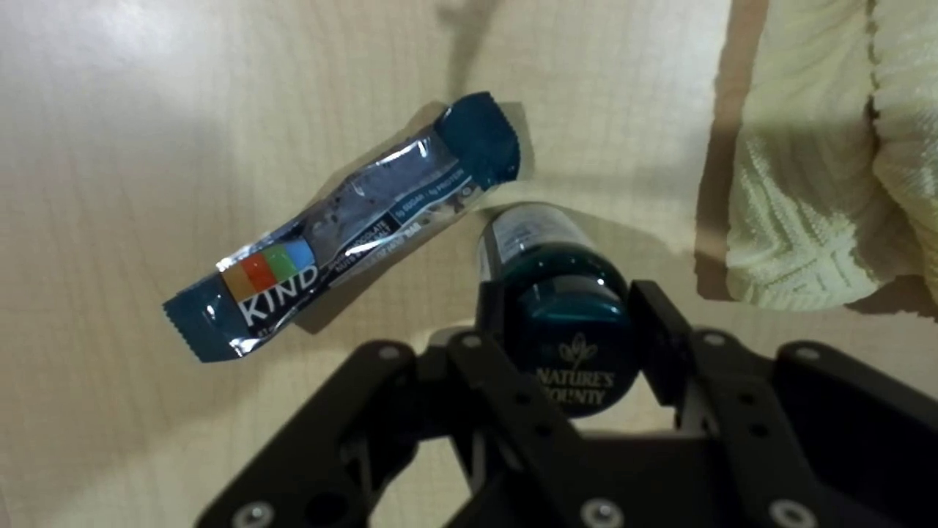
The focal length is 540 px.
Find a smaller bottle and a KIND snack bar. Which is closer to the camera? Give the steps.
Smaller bottle: pixel (574, 345), depth ≈ 15.0 cm
KIND snack bar: pixel (352, 226), depth ≈ 22.4 cm
Compare the depths: 15.0 < 22.4
Closer: smaller bottle
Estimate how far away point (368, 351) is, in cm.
12.0
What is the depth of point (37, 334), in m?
0.251
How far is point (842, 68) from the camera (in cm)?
20.7
